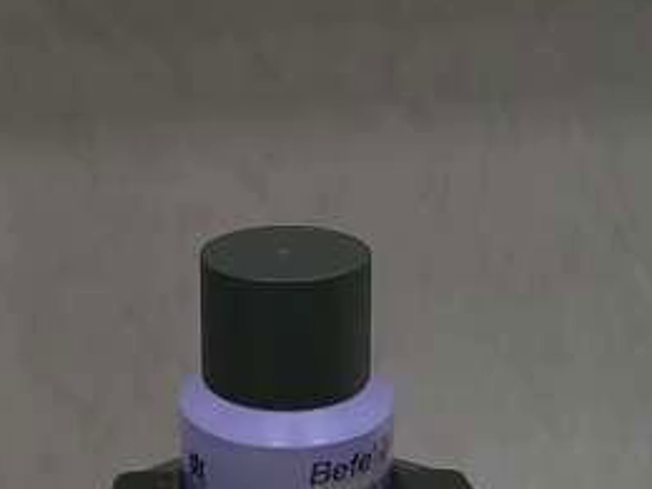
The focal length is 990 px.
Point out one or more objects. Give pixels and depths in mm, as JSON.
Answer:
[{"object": "purple bottle", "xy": [284, 465], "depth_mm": 189}]

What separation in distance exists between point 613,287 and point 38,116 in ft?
1.074

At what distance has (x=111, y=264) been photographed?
508 millimetres

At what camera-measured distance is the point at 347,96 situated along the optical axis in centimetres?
52.3

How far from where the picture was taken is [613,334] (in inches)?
22.57

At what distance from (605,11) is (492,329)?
0.182 m

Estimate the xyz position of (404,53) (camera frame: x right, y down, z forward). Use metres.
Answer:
(0.040, -0.100, 0.526)

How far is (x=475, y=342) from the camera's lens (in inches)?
21.89

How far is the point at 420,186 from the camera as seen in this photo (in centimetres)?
53.7

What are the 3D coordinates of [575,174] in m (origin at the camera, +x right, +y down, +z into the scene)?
(0.135, -0.038, 0.556)

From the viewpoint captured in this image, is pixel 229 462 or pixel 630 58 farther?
pixel 630 58

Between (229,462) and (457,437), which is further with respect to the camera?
(457,437)

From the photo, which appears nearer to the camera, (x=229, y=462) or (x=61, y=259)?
(x=229, y=462)

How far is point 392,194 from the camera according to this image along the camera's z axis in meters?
0.535

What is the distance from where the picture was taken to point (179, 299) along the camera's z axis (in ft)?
1.699

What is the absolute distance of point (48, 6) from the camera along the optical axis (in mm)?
485

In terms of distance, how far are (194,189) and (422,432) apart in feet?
0.612

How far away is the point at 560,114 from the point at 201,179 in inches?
7.78
